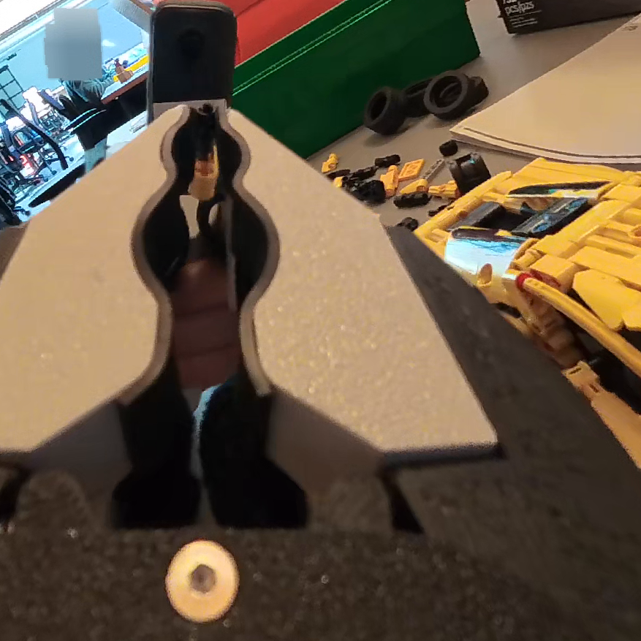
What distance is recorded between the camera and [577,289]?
19.2 cm

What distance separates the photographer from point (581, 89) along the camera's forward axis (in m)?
0.436

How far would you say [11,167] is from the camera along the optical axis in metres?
4.399

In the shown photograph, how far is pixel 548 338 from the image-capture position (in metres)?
0.215

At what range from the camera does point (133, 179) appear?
9.9cm

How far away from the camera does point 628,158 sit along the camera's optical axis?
0.336 metres

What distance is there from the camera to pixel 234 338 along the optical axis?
0.840 ft

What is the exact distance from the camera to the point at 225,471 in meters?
0.283

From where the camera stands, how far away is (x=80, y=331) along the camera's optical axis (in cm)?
7.5

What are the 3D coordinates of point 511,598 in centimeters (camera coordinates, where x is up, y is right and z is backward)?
(-2.1, 1.4, -5.9)
